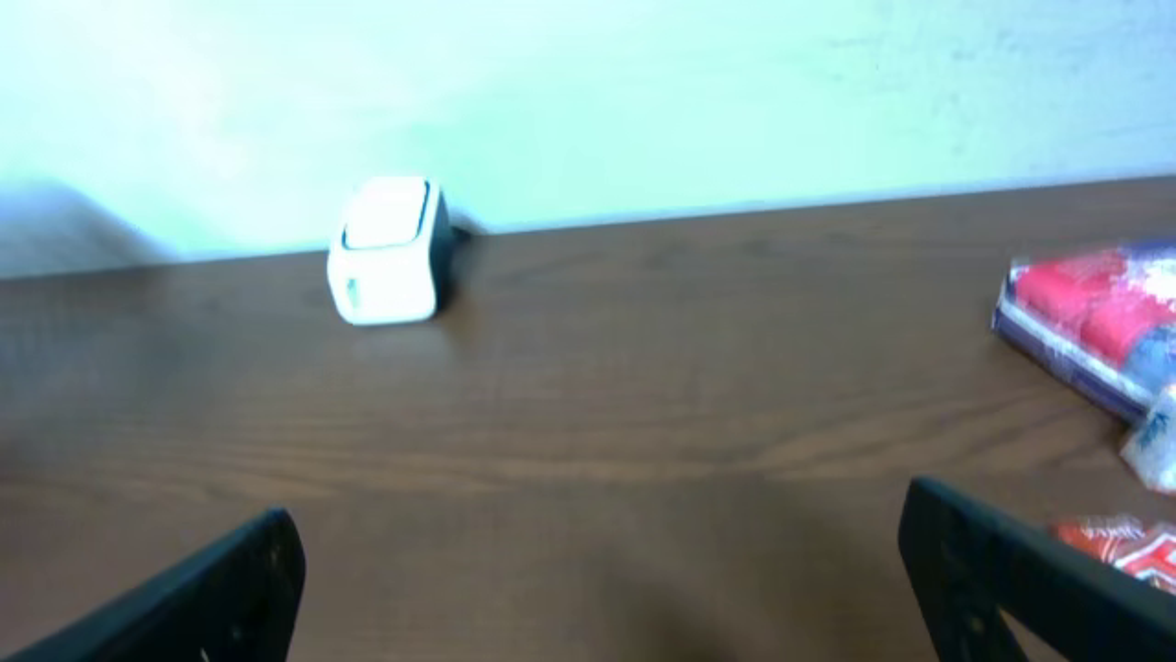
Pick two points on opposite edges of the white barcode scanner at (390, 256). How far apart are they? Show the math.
Physical span ≈ 13.3 cm
Edges: (390, 177), (390, 322)
Apparent span = 322 − 177 = 145 px
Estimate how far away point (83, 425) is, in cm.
44.4
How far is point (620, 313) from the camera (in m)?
0.484
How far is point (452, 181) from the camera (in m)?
0.599
